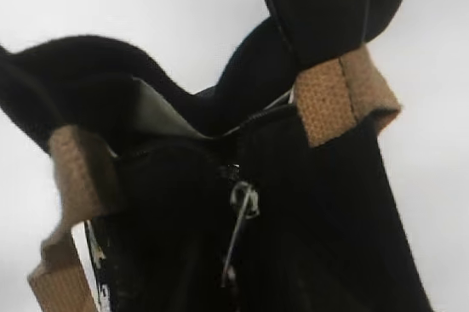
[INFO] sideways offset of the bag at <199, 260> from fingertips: 1.0 cm left
